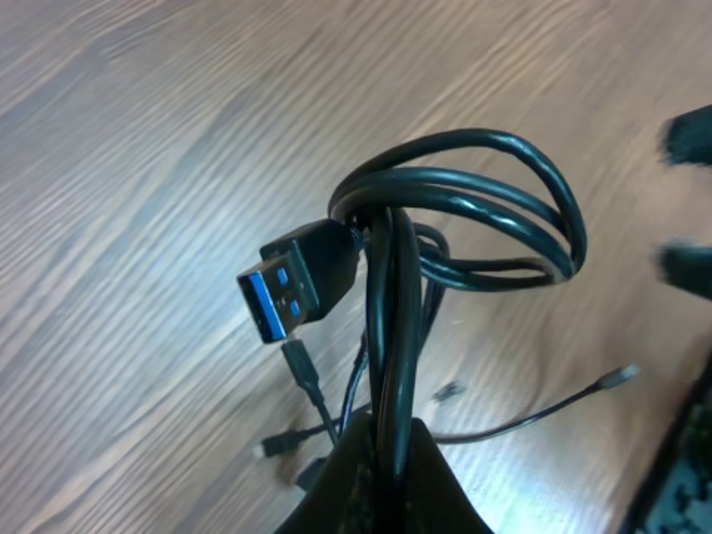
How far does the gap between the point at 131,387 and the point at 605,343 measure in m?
0.40

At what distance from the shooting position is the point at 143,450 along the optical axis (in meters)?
0.34

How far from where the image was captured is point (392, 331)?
0.269 ft

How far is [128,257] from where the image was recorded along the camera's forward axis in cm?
36.4

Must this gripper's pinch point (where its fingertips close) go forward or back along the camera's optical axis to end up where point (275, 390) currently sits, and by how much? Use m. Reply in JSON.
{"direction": "forward", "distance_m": 0.271}

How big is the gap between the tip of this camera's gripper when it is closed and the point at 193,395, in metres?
0.29

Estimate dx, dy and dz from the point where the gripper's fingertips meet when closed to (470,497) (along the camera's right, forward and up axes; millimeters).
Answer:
(86, 285, -152)

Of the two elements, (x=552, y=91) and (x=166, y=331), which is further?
(x=552, y=91)

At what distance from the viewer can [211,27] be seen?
1.349 feet

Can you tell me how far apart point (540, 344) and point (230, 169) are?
0.991 feet

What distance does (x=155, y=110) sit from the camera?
1.274 feet

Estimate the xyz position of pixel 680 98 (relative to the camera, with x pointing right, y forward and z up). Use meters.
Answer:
(0.363, 0.508, 0.189)

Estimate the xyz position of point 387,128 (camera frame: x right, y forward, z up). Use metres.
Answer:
(0.029, 0.427, 0.123)

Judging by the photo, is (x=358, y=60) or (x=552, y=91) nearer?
(x=358, y=60)

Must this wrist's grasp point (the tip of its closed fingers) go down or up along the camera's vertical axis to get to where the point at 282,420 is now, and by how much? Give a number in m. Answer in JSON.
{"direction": "down", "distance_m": 0.080}

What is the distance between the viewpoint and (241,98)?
1.327ft

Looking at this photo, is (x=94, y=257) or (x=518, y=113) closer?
(x=94, y=257)

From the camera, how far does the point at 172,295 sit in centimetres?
36.5

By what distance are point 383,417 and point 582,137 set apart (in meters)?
0.48

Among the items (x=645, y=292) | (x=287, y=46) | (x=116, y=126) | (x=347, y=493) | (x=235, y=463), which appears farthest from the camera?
(x=645, y=292)

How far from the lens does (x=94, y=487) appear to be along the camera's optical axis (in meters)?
0.33

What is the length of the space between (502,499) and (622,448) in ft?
0.42

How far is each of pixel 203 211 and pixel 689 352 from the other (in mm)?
467

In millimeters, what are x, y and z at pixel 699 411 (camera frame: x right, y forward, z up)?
(315, 415, -133)

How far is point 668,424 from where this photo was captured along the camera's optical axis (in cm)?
42.8

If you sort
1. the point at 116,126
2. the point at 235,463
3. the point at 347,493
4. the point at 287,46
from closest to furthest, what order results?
the point at 347,493 → the point at 235,463 → the point at 116,126 → the point at 287,46

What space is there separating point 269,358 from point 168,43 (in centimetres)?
26.6
